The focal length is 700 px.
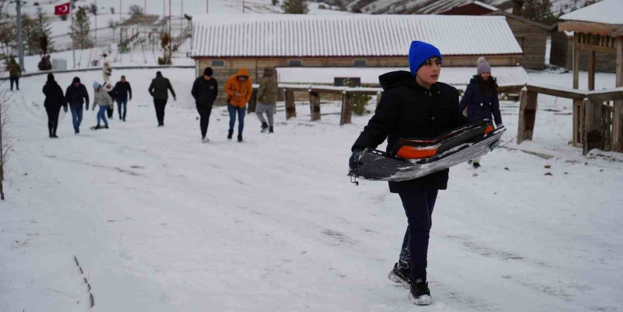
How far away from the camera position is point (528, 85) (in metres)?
12.5

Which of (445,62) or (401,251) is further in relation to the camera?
(445,62)

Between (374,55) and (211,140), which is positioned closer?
(211,140)

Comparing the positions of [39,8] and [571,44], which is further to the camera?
[39,8]

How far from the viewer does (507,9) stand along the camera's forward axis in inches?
2953

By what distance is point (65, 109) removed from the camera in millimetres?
18578

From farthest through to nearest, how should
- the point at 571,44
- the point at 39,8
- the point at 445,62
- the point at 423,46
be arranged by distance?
the point at 39,8 → the point at 571,44 → the point at 445,62 → the point at 423,46

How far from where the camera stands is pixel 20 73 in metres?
39.8

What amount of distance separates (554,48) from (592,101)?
42.0m

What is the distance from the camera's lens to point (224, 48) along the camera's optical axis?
3603cm

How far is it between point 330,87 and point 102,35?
217ft

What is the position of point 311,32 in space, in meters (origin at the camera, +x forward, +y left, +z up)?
(37.84, 0.01, 6.71)

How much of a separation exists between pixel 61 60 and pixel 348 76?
23966mm

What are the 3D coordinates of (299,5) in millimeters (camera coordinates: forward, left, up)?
(63625, 1135, 13773)

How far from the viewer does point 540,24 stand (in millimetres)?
46125

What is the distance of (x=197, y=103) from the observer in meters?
16.2

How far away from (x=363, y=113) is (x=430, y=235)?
1364 centimetres

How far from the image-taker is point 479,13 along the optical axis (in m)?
52.4

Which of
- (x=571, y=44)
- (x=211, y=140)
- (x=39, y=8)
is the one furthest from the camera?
(x=39, y=8)

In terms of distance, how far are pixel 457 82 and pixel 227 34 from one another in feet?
41.0

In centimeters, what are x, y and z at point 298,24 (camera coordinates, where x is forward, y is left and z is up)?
(3838, 74, 723)

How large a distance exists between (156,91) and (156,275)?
49.6 ft

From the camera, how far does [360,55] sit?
118ft
